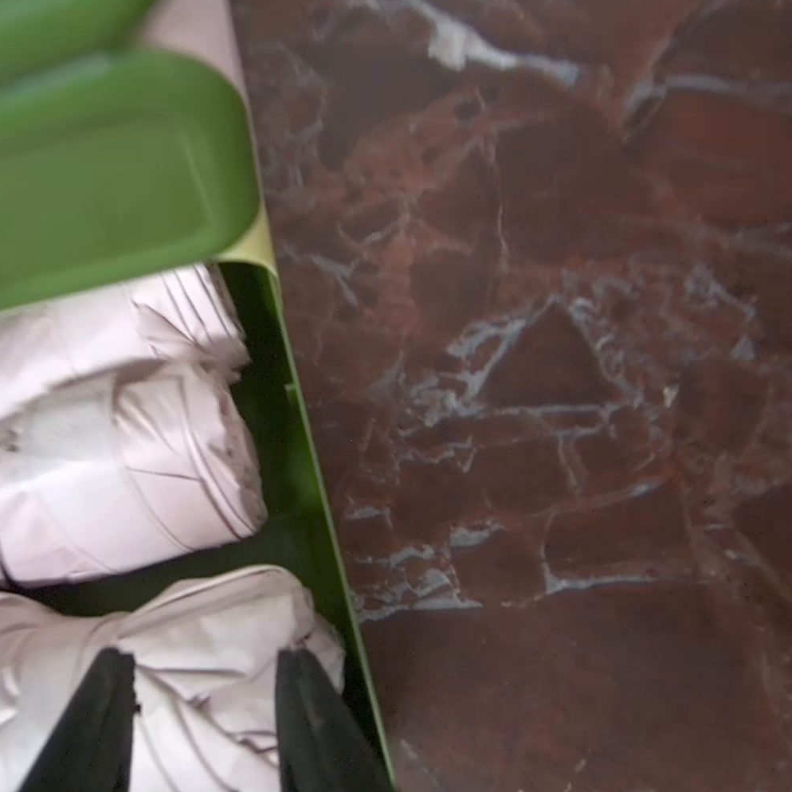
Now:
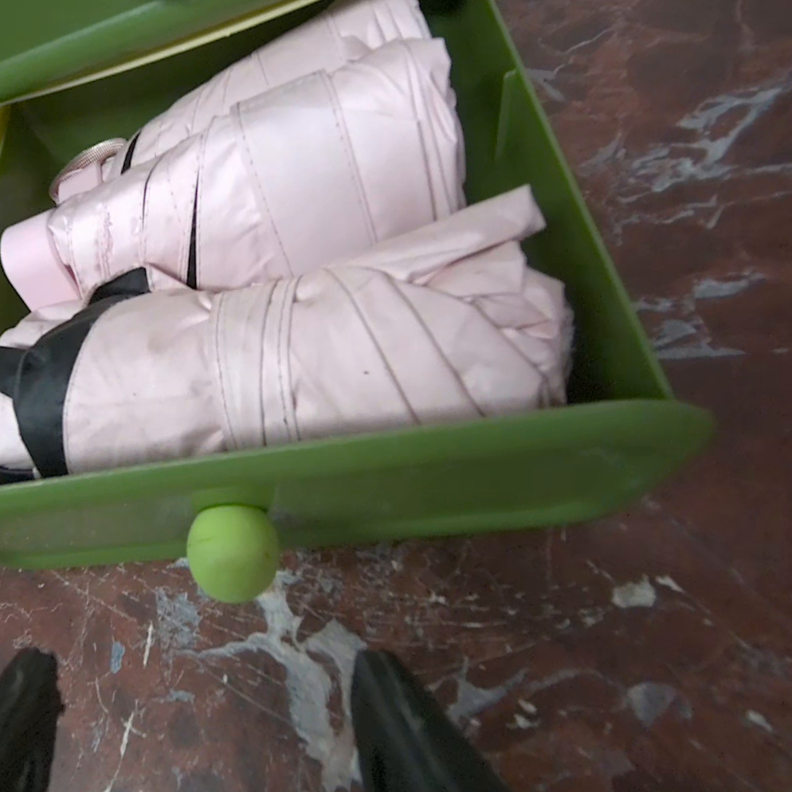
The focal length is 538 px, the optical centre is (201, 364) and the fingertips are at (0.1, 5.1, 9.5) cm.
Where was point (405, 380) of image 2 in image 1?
out of view
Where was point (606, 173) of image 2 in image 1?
[389, 400]
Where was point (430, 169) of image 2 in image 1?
[220, 508]
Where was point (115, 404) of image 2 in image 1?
out of view
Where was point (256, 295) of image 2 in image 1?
[59, 683]
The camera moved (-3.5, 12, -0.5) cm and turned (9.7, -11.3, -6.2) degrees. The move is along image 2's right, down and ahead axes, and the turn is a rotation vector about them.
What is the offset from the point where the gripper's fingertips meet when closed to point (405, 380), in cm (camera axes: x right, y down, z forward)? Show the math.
Same point in image 1: out of view, so can't triangulate
Depth by eye ≈ 11.9 cm
Right of the camera = (x - centre x) * depth / focal length = (405 - 201) * 11.9 / 538 = 4.5 cm
Down from the camera = (y - centre y) * depth / focal length = (380 - 364) * 11.9 / 538 = 0.4 cm
Offset = (right, down, depth) - fingertips = (4.5, 0.4, 11.9) - (0.1, 5.1, 9.5) = (4.4, -4.7, 2.4) cm
Is that point where the fingertips would close? no
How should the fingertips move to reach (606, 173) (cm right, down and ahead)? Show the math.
Same point in image 1: (389, 400)
Lens distortion: small
Corrected for the turn = (389, 400) rotated by (-9.7, 11.3, 6.2) degrees = (516, 531)
Disparity in y = 531 - 173 = 358 px
Pixels from centre = 531 - 364 = 167 px
Depth = (focal length * move down - pixels from centre * move ahead) / disparity = (538 * 12 - 167 * (-0.5)) / 358 = (6456 - (-83.5)) / 358 = 6539.5 / 358 = 18.3 cm
Right of the camera ≈ 13.8 cm
Down from the camera ≈ -6.1 cm
Offset = (right, down, depth) - fingertips = (13.8, -6.1, 18.3) - (0.1, 5.1, 9.5) = (13.7, -11.2, 8.8) cm
Is that point where the fingertips would close? no
